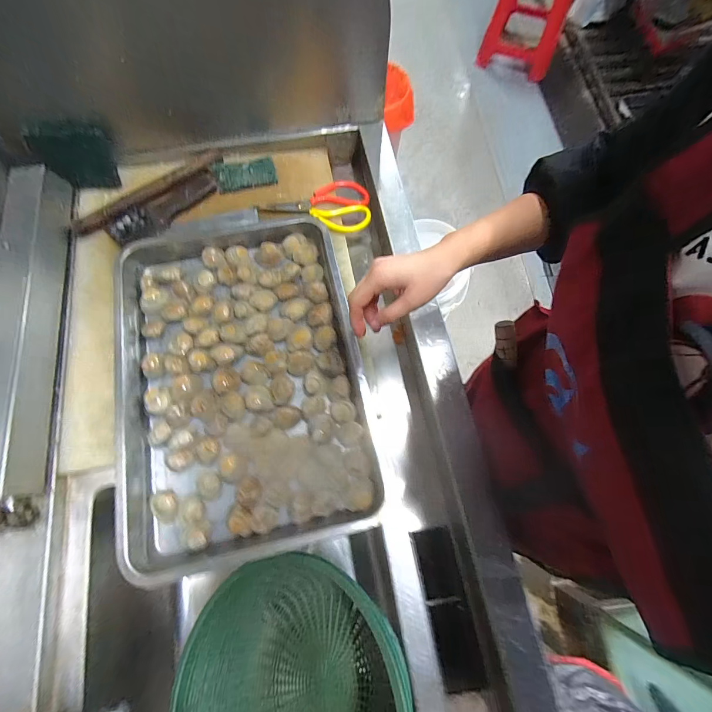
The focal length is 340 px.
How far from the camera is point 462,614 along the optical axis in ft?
1.594

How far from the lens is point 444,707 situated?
450 mm

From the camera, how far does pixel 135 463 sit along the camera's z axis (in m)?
0.477

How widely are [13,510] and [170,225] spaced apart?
47.8 cm

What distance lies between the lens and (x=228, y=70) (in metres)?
0.624

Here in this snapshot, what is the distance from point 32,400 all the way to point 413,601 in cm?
61.5

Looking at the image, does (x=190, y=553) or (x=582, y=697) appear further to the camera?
(x=582, y=697)

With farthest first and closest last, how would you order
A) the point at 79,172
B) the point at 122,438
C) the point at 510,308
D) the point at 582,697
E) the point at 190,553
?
the point at 510,308 → the point at 582,697 → the point at 79,172 → the point at 122,438 → the point at 190,553

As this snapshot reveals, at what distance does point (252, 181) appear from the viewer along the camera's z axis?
2.158 ft

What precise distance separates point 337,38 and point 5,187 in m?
0.623

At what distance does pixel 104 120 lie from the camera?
1.989ft

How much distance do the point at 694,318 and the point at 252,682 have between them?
0.643 m

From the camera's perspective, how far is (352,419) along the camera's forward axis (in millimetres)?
486

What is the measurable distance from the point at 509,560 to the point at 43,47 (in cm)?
98.7

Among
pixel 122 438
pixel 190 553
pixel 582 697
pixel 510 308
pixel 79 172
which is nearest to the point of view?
pixel 190 553

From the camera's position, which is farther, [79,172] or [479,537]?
[79,172]

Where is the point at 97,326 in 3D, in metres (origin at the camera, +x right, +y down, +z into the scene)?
(-0.411, -0.046, 0.536)

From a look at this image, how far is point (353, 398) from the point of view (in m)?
0.512

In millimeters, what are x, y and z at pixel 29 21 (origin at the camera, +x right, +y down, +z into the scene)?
(-471, -483, 488)

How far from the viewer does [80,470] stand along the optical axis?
48.9 centimetres

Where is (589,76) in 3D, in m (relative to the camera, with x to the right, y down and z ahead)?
(1.396, -1.670, 2.018)

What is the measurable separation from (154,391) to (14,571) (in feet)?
0.905
